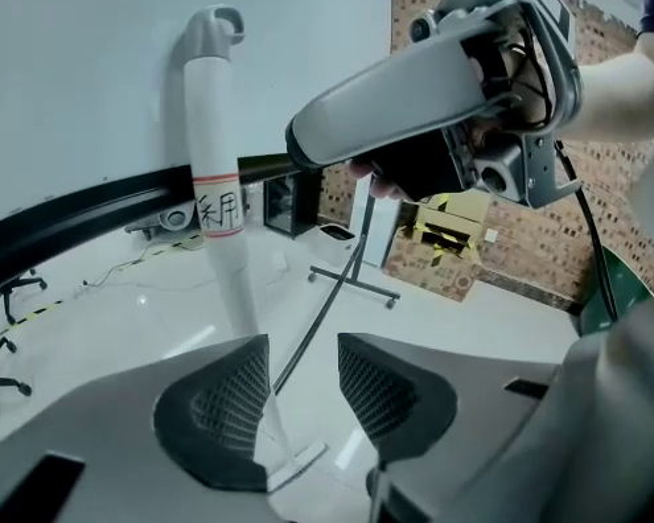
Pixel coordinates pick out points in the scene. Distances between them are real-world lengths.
**How far is the spot at 363,274 away from the spot at 169,297?**
Approx. 125.8 centimetres

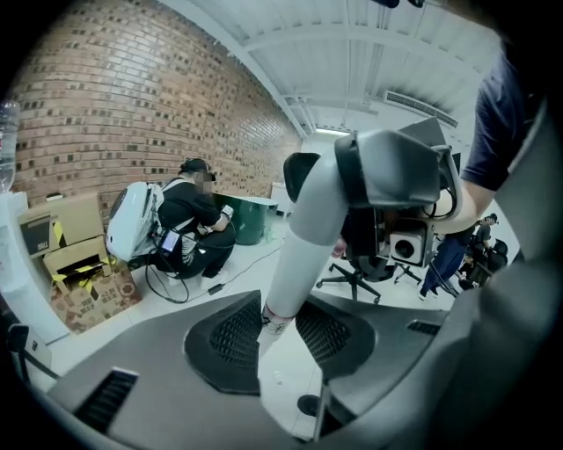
**How far is the spot at 200,119 away from the spot at 354,105?**
Approx. 295.0 centimetres

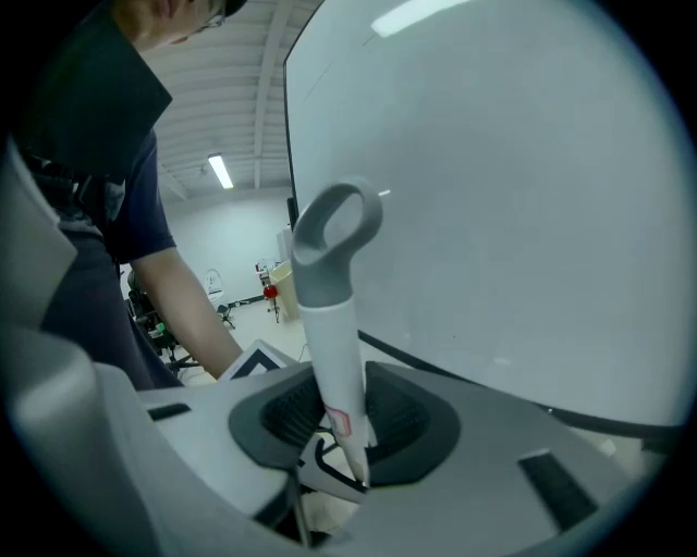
**How far is the spot at 214,239 away from the spot at 305,161?**
Approx. 432.0 centimetres

